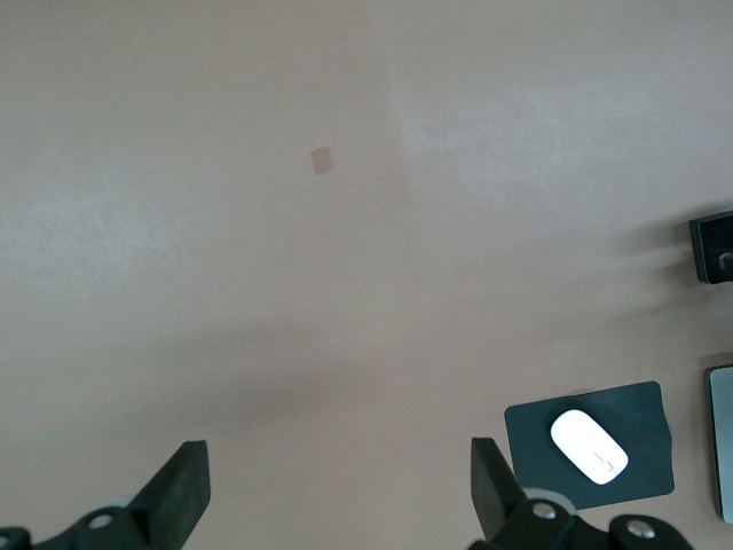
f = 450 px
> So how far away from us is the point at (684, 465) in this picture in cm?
Approx. 58.3 cm
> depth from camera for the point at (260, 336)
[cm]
Approx. 57.3 cm
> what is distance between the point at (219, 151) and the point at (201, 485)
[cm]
Approx. 47.9 cm
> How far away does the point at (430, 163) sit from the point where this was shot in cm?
Approx. 54.5 cm
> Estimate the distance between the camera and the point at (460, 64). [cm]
Approx. 53.0 cm
